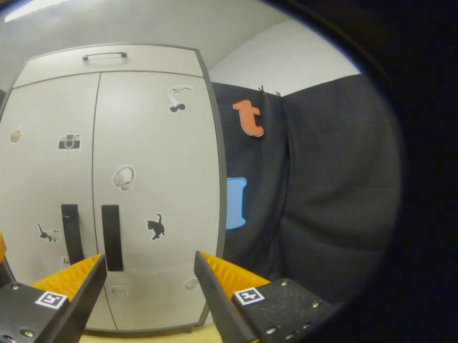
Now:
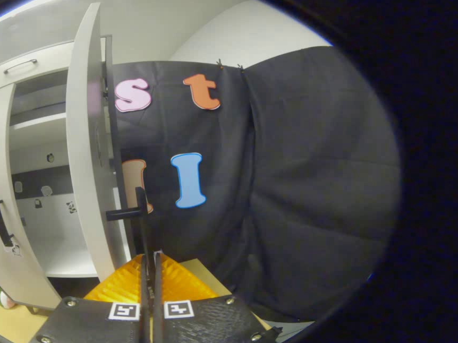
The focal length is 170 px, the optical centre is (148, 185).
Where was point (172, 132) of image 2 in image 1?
hidden
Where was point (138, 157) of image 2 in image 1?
hidden
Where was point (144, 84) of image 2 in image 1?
hidden
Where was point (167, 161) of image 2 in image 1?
hidden
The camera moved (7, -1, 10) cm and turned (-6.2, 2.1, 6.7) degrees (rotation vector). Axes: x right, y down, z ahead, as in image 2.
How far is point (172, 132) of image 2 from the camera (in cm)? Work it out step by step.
Match in image 1: hidden, so can't triangulate
Depth by eye ≈ 33.7 cm
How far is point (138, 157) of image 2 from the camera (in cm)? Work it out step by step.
Match in image 1: hidden, so can't triangulate
Depth by eye ≈ 34.8 cm
